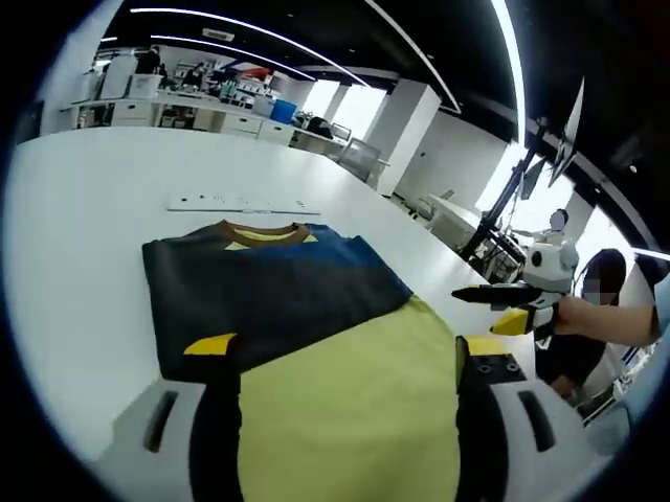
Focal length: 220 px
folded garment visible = yep
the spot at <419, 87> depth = 10.5 feet
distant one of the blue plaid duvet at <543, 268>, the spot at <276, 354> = not in view
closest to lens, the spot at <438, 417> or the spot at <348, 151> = the spot at <438, 417>
